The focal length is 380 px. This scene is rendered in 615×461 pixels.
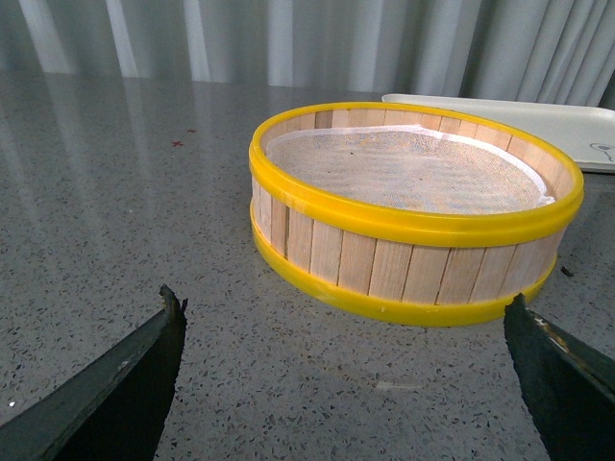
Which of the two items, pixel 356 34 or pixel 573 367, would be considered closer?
pixel 573 367

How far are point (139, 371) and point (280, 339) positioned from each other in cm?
12.6

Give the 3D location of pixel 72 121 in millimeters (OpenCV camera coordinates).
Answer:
(-299, -146, 484)

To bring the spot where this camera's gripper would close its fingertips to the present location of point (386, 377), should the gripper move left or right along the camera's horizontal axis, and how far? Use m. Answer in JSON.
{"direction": "right", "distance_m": 0.028}

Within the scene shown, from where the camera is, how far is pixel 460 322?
0.21 m

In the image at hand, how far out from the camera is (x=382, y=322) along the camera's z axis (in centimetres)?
21.1

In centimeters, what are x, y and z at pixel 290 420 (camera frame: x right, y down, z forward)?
(-0.7, 7.7, 16.0)

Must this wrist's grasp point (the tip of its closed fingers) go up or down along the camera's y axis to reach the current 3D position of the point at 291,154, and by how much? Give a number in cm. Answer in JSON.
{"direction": "up", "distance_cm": 8.9}

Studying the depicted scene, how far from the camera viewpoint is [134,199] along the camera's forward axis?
12.47 inches

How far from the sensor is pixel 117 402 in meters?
0.07

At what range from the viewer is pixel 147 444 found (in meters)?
0.08

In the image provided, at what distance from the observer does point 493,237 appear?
7.13 inches

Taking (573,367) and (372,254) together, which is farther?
(372,254)

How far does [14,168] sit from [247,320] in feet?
1.00

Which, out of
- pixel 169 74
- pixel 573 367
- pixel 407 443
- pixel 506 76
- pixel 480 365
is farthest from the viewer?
pixel 169 74

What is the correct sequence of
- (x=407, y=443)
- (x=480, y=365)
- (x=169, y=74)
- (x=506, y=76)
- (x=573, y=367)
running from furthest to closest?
(x=169, y=74) → (x=506, y=76) → (x=480, y=365) → (x=407, y=443) → (x=573, y=367)

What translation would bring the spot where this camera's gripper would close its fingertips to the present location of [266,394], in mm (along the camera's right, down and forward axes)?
(-27, 49, 68)

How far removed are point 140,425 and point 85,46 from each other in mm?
844

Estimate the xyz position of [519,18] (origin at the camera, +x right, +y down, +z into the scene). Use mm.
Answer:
(346, -356, 622)

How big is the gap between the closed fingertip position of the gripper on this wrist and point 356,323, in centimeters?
11.3

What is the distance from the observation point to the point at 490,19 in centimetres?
65.5

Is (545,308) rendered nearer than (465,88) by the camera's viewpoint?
Yes

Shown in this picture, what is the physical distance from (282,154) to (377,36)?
472 mm

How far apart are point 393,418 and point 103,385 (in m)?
0.13

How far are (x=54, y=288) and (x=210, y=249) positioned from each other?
94 millimetres

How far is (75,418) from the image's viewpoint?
0.202 ft

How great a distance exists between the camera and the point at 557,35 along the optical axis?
2.044ft
